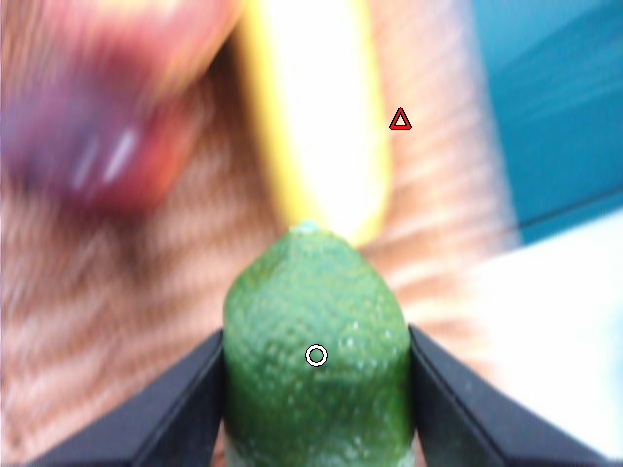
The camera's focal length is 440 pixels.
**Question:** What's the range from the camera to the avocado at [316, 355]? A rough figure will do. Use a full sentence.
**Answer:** The avocado at [316, 355] is at a depth of 103 mm.

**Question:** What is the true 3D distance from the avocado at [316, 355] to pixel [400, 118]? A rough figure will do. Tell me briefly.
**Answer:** Straight-line distance, the avocado at [316, 355] to pixel [400, 118]: 126 mm.

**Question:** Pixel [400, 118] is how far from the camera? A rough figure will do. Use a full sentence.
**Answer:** Measured from the camera, pixel [400, 118] is 194 mm away.

